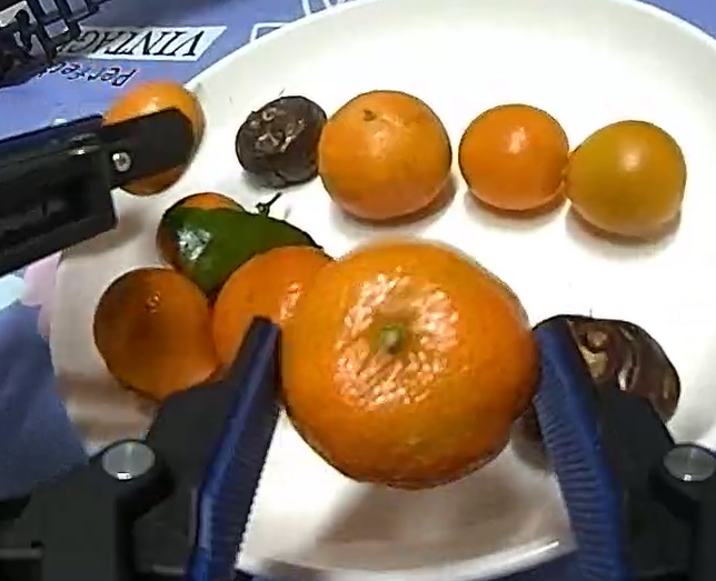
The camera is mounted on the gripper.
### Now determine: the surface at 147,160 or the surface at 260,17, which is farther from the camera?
The surface at 260,17

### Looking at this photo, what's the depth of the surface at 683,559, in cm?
6.7 centimetres

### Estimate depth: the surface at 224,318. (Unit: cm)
19.6 centimetres

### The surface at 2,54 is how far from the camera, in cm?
41.3 centimetres

